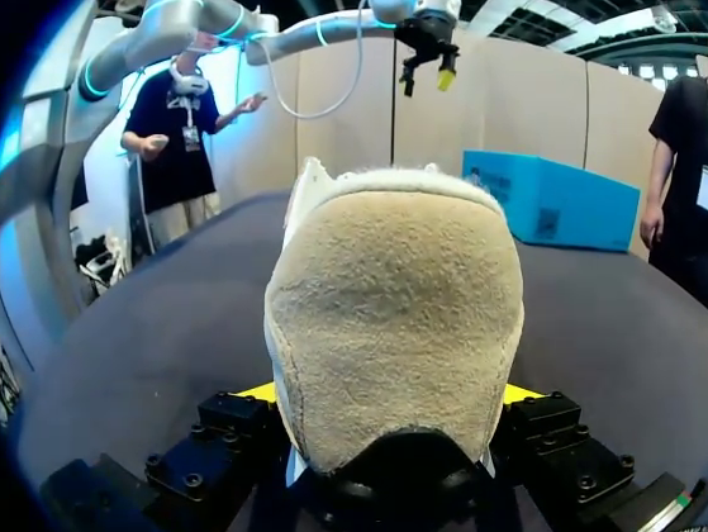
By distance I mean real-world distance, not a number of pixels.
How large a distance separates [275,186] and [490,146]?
1614 millimetres

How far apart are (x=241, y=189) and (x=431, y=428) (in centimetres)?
222.3

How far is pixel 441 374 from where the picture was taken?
57mm

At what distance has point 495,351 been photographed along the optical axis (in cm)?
5.8

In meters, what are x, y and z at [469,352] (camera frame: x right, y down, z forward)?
(0.027, 0.021, 0.057)

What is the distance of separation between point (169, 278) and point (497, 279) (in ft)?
1.22

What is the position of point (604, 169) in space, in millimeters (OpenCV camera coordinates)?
(1764, -767, 1188)

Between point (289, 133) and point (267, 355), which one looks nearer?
point (267, 355)

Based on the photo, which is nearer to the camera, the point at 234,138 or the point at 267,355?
the point at 267,355

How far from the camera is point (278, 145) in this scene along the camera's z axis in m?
1.84

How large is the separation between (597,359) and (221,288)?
358 millimetres

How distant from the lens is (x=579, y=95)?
108.7cm

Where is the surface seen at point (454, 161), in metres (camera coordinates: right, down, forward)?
(0.649, -0.716, 1.607)

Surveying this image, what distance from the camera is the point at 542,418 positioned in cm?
5.3

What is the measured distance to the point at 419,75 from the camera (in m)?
1.34

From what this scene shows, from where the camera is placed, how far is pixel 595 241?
337 millimetres

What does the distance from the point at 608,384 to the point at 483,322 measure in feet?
0.55

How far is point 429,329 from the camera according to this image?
0.06m

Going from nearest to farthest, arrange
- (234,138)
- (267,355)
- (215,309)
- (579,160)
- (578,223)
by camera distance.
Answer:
(267,355)
(215,309)
(578,223)
(579,160)
(234,138)

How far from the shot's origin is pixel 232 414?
0.07 meters

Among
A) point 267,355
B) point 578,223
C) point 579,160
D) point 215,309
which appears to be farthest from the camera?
point 579,160

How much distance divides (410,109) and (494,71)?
0.72 m

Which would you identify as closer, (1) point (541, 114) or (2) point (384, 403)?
(2) point (384, 403)
